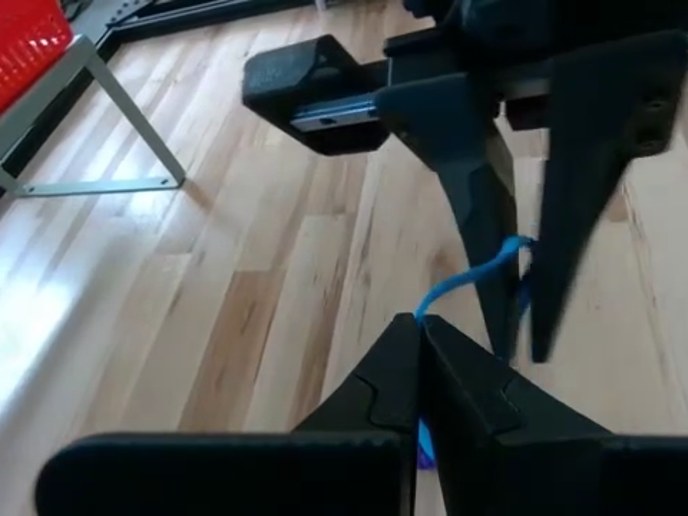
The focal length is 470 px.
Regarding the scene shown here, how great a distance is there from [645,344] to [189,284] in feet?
0.978

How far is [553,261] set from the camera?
11.4 cm

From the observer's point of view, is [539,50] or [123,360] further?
[123,360]

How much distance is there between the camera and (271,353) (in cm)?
29.4

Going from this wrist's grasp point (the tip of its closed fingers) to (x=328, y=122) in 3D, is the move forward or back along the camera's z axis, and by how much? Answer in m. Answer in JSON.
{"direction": "forward", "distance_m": 0.059}

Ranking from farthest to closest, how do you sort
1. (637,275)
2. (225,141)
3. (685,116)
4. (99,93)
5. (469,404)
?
(99,93)
(225,141)
(685,116)
(637,275)
(469,404)

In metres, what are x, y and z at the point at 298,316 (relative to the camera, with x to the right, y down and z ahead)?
(-0.029, 0.038, 0.305)

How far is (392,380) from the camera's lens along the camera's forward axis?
7.2cm

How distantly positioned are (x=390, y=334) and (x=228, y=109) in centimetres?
44.8

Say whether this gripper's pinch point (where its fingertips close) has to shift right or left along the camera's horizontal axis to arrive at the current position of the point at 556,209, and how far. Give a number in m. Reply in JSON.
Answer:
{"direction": "right", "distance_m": 0.036}

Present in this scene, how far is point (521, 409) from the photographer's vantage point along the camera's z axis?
6.2cm

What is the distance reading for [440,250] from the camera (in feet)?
0.987

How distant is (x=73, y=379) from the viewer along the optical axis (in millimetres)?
332

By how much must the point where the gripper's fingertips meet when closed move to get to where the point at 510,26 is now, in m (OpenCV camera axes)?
(0.027, -0.081, 0.011)

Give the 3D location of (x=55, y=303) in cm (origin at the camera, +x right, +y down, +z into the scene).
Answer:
(-23.2, 3.7, 38.6)

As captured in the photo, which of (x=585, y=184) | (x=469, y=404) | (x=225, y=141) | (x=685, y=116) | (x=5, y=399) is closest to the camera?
(x=469, y=404)

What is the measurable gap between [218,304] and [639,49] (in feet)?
0.955

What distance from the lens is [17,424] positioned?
32.3 cm

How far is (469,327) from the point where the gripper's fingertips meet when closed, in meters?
0.166

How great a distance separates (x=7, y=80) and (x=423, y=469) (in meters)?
0.326

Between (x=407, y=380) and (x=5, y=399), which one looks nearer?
(x=407, y=380)

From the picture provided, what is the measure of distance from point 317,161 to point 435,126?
0.903 feet

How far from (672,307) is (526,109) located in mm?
162

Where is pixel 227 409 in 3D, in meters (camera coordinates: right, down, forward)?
(-0.069, 0.090, 0.280)

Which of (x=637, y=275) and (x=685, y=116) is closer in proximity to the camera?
(x=637, y=275)

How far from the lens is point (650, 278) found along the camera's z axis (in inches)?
9.67

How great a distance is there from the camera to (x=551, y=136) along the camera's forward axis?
0.113 metres
